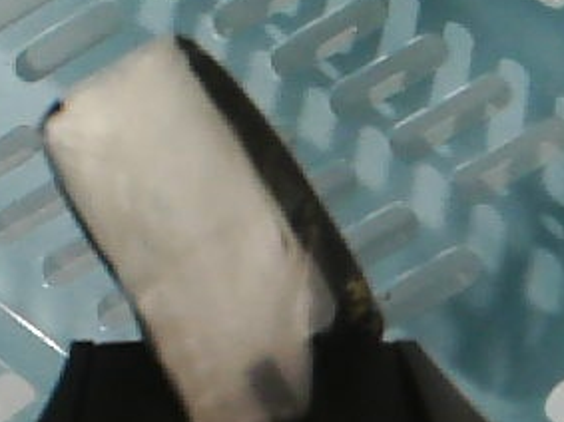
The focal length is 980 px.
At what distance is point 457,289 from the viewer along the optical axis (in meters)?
0.29

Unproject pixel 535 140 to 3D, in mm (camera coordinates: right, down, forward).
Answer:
(73, -21, 289)

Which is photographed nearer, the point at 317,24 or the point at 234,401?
the point at 234,401

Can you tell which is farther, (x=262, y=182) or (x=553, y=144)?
(x=553, y=144)

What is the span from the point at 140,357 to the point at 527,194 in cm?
19.7

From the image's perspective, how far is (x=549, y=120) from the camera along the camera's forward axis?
28.9cm

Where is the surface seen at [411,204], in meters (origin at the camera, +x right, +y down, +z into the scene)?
(0.038, -0.002, 0.289)

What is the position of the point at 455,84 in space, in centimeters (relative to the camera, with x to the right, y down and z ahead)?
(5.1, -3.7, 28.9)

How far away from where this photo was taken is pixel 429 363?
0.11 m

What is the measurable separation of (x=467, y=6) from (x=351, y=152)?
54mm

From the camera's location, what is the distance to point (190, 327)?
0.352ft

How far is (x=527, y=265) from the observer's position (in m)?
0.29

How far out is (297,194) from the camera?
0.379 feet

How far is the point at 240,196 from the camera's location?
0.11 metres

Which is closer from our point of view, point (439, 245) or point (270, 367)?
point (270, 367)

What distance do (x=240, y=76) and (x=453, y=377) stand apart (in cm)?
10.8

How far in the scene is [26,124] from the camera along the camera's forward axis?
0.30 metres

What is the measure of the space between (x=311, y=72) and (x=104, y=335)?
0.332ft

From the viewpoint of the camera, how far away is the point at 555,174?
289mm

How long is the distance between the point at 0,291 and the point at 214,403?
0.692 feet

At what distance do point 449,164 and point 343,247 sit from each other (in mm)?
177
